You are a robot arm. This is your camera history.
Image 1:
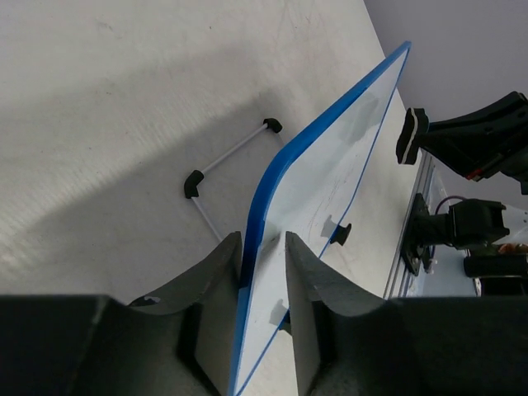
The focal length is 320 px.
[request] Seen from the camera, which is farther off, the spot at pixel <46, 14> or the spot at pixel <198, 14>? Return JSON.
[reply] {"answer": "spot at pixel <198, 14>"}
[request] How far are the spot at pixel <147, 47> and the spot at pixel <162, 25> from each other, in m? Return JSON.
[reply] {"answer_m": 0.032}
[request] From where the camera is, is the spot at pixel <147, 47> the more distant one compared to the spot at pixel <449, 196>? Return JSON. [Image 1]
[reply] {"answer": false}
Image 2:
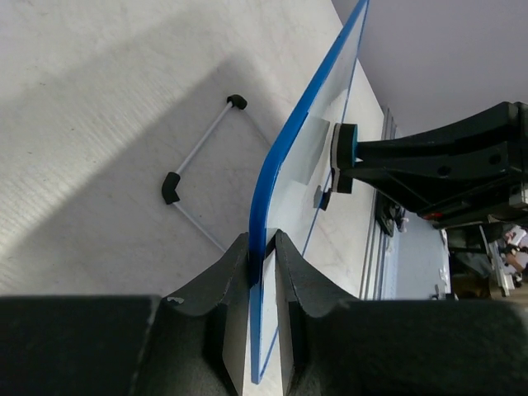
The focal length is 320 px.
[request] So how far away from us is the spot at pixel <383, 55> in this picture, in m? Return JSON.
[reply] {"answer_m": 0.793}
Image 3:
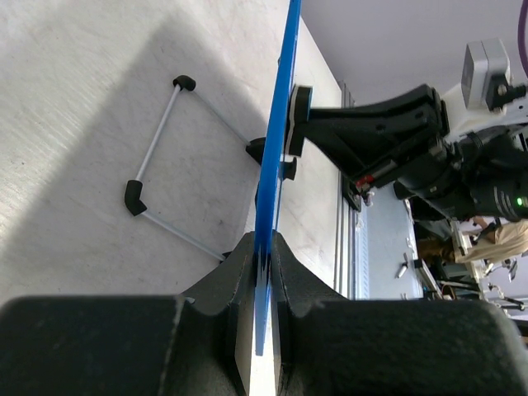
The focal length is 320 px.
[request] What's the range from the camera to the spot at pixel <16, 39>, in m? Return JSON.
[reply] {"answer_m": 0.193}
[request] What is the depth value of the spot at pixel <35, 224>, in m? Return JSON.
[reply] {"answer_m": 0.177}
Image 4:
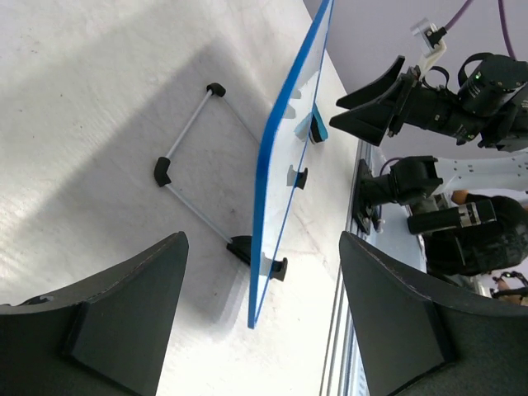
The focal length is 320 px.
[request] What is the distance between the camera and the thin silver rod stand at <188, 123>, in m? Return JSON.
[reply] {"answer_m": 0.316}
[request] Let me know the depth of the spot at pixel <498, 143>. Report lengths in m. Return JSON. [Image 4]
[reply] {"answer_m": 0.463}
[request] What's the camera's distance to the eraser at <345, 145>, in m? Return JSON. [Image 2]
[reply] {"answer_m": 0.268}
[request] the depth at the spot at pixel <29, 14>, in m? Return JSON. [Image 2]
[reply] {"answer_m": 0.198}
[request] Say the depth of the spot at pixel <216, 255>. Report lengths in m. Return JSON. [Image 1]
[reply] {"answer_m": 0.112}
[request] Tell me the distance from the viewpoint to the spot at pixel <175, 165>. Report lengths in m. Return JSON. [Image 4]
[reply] {"answer_m": 0.292}
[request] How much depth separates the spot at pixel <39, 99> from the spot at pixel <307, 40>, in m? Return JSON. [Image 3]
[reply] {"answer_m": 0.508}
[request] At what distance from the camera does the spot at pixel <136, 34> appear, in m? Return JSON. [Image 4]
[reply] {"answer_m": 0.288}
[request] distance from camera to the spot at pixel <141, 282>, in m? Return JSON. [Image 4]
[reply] {"answer_m": 0.097}
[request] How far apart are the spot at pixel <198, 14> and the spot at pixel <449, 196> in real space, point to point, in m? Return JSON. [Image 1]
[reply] {"answer_m": 0.835}
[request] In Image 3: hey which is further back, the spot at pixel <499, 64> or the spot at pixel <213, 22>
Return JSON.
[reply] {"answer": "spot at pixel <213, 22>"}
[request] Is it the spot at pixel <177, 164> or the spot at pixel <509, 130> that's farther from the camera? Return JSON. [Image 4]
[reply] {"answer": "spot at pixel <509, 130>"}
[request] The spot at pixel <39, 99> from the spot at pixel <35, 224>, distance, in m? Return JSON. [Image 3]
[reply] {"answer_m": 0.078}
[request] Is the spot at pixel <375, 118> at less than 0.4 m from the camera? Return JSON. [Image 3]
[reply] {"answer": true}
